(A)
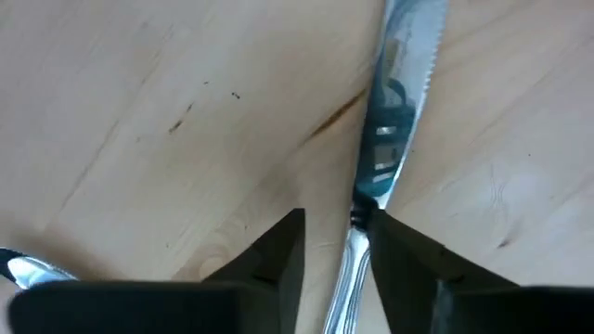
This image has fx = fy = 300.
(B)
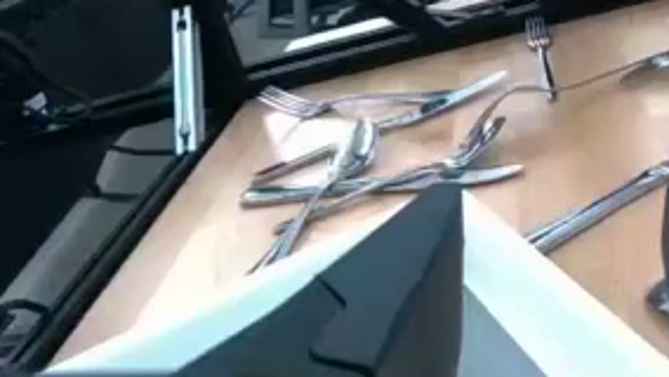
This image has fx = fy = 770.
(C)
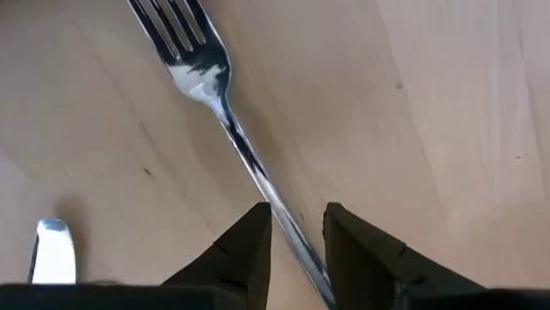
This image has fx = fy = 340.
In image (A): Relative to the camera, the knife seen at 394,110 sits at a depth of 9.9 cm.
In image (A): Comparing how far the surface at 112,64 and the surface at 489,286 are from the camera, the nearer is the surface at 489,286.
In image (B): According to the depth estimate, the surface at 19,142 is 90.5 cm from the camera.
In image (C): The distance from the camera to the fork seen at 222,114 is 12.3 cm.
